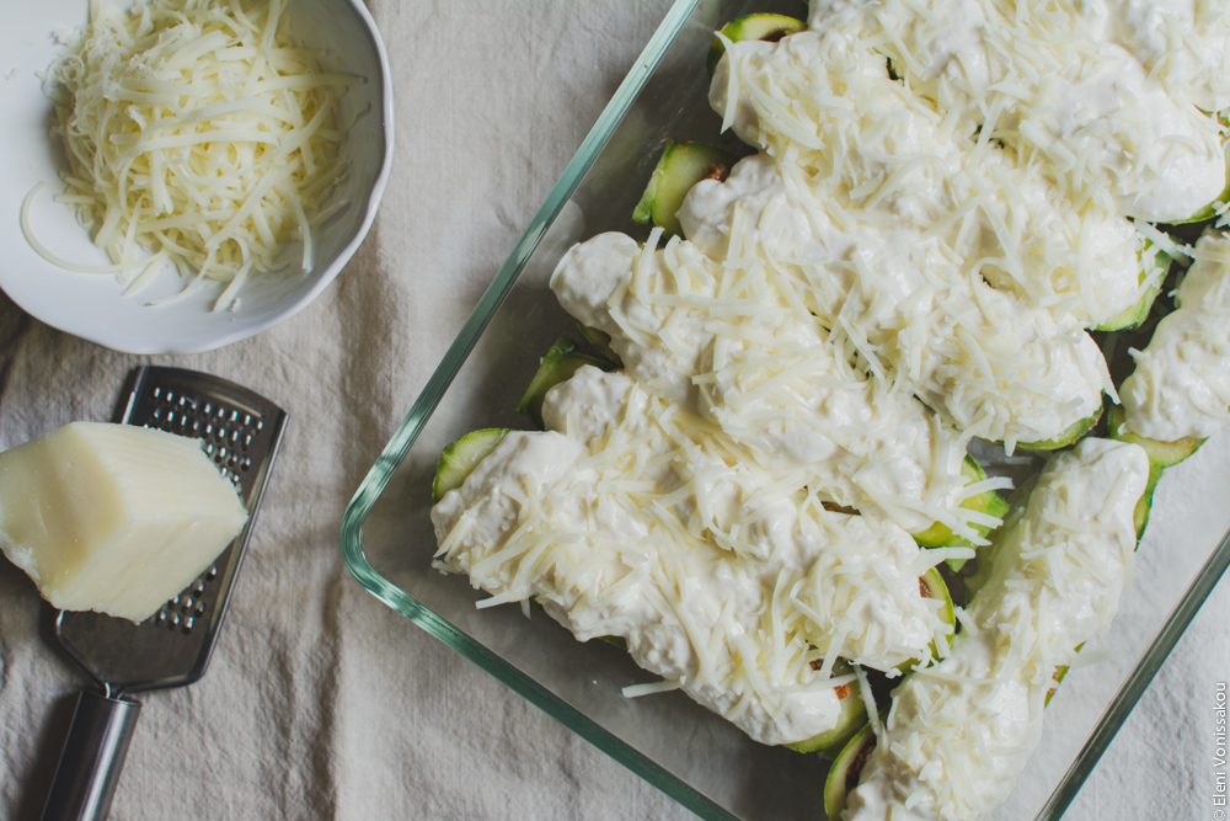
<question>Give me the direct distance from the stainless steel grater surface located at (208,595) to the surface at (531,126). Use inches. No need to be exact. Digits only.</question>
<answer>8</answer>
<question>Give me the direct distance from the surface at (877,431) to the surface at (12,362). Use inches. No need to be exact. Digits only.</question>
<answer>11</answer>
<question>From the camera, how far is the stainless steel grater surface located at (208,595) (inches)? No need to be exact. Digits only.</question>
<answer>13</answer>
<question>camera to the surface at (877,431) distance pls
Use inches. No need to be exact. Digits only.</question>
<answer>11</answer>
